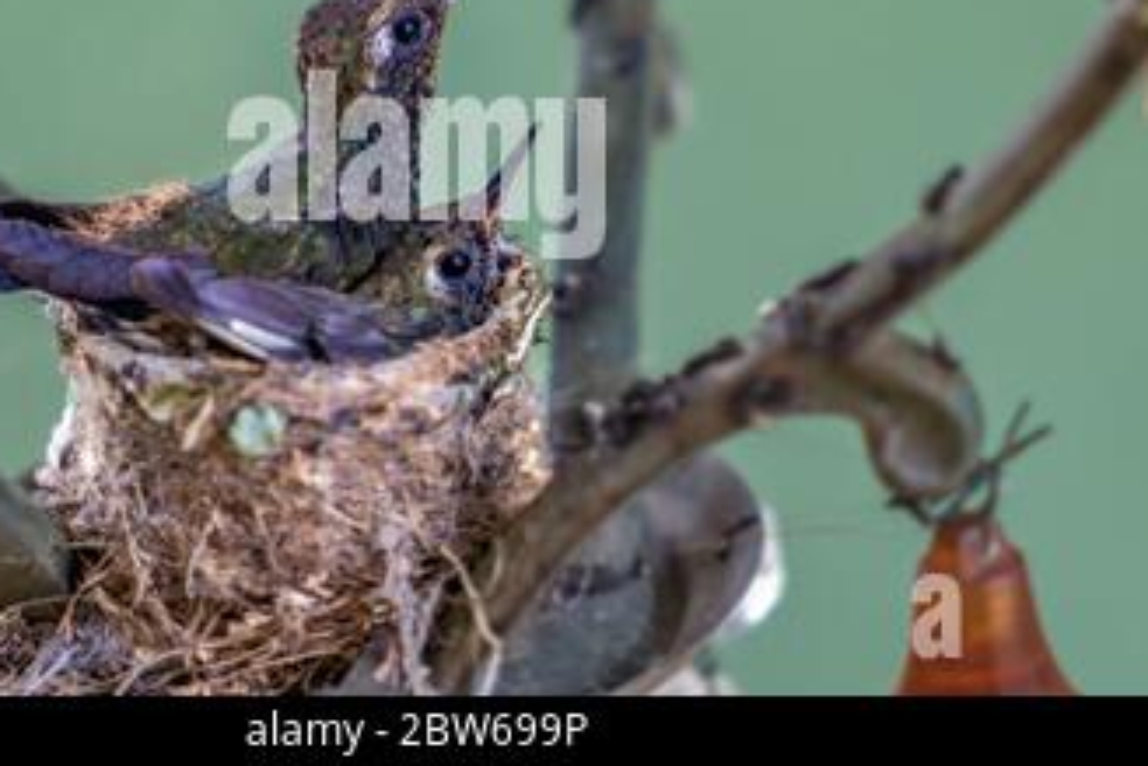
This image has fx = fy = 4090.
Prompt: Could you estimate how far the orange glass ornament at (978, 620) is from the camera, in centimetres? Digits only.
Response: 36.7

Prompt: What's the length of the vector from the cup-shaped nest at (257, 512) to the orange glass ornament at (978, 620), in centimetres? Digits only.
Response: 9.4

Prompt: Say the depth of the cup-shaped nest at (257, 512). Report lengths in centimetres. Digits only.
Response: 43.3

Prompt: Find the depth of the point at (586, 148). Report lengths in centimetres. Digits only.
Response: 39.1

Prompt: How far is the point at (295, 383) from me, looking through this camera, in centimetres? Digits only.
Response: 43.9

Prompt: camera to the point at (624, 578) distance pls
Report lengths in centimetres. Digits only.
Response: 40.2

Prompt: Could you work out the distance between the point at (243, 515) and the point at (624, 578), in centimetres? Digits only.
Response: 5.0

